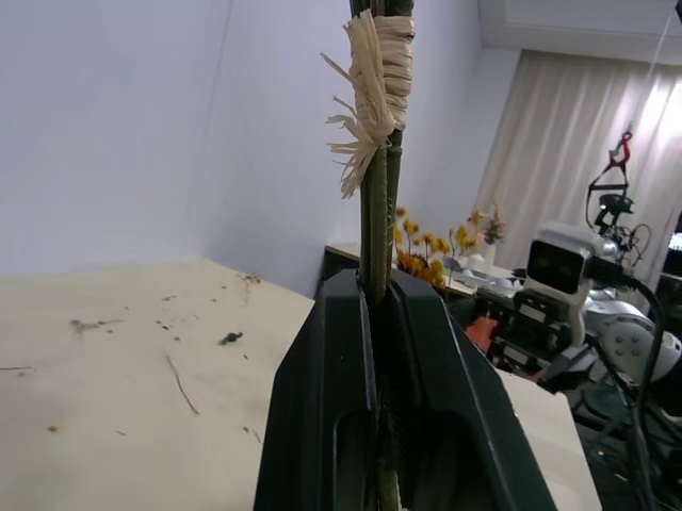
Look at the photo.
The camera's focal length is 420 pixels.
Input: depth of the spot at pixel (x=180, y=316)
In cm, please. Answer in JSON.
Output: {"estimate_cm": 62.7}
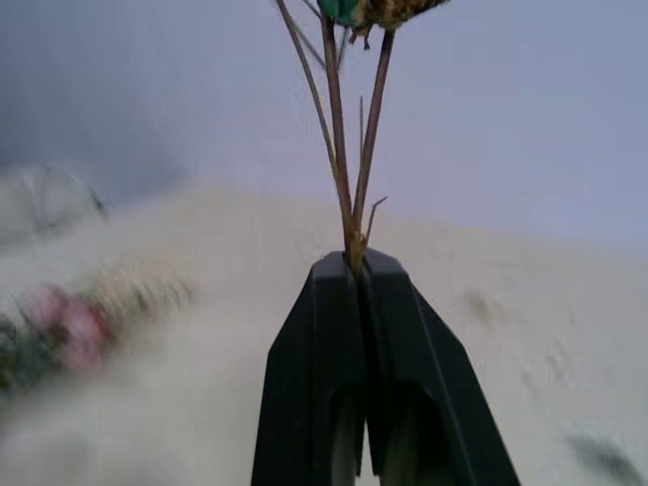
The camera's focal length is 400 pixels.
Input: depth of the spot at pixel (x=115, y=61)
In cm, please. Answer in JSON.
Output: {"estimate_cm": 88.2}
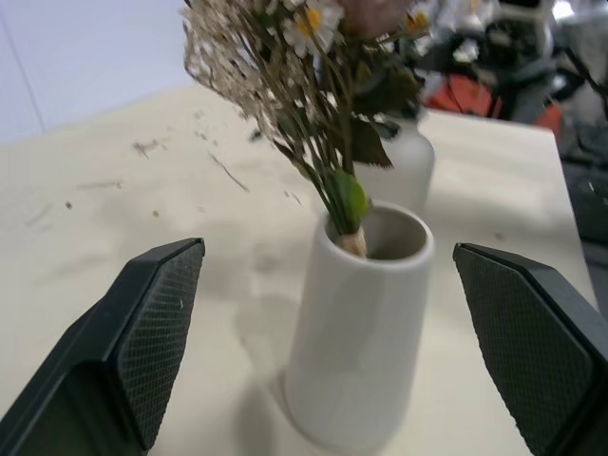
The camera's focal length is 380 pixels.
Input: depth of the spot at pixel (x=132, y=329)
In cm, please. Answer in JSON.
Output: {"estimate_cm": 6.3}
